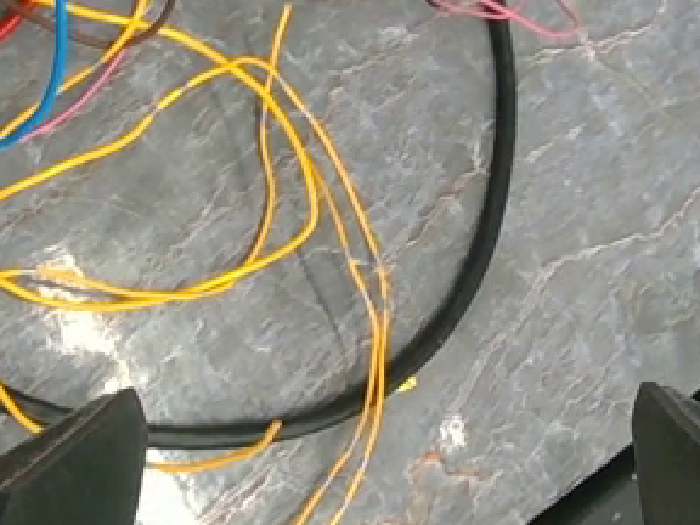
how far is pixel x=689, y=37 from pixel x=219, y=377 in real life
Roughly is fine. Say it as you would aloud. Two hundred thirty-four millimetres
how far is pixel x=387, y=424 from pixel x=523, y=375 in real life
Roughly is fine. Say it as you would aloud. Fifty-six millimetres
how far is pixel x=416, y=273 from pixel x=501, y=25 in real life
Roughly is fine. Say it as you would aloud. Eighty-nine millimetres
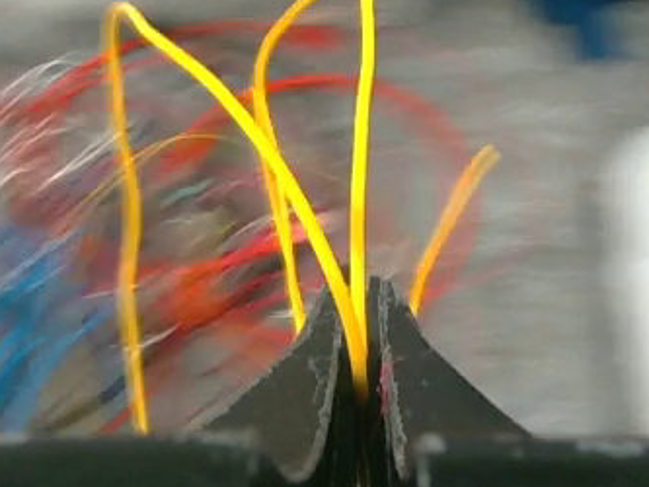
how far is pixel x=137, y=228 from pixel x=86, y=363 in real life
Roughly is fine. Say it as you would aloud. Eighty-five millimetres
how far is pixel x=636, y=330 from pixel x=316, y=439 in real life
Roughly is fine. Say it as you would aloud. Three hundred seventy-eight millimetres
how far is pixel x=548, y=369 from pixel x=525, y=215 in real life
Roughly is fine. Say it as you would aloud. Ninety-one millimetres
